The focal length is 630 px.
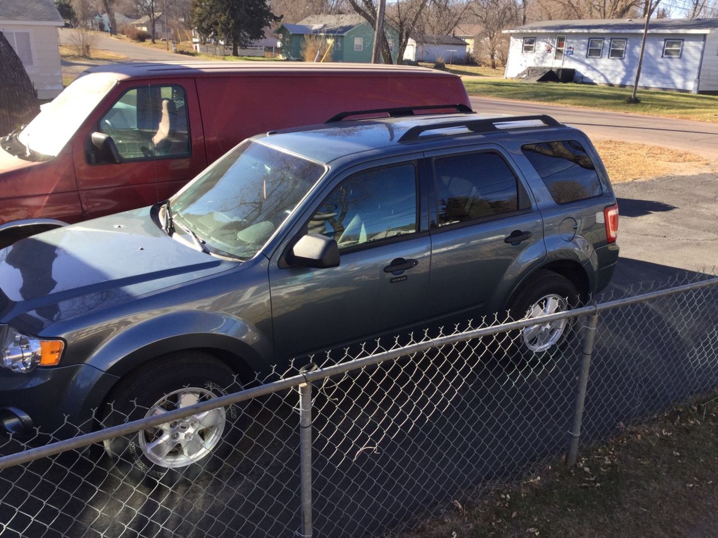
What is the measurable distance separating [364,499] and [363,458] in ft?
1.15

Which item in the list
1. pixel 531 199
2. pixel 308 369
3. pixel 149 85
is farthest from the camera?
pixel 149 85

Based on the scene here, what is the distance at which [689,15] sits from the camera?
2746 inches

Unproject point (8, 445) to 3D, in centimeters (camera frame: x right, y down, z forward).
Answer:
(-217, 109, 387)

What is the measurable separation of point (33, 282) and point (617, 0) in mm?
57333

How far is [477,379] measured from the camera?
15.8 feet

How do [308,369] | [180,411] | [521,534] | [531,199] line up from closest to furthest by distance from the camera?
[180,411]
[521,534]
[308,369]
[531,199]

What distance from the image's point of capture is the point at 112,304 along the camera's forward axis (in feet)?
10.6

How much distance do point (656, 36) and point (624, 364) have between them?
1373 inches

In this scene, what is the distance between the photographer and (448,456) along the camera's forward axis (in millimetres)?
3965

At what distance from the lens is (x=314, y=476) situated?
12.3ft

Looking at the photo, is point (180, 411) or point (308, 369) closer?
point (180, 411)

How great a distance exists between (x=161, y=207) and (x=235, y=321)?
1.60 meters

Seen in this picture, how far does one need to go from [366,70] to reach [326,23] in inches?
2289

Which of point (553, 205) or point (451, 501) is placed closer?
point (451, 501)

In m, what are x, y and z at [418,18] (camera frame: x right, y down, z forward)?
(3.13, -13.29, 33.09)

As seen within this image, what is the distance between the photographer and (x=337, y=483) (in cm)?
369

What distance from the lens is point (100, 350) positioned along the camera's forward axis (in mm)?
3172

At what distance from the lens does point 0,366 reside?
3.22 metres

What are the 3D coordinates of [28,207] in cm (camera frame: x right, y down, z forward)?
(-277, -52, 525)

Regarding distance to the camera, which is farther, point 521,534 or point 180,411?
point 521,534

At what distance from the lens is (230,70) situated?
609 cm

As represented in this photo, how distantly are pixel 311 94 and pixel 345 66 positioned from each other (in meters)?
0.94
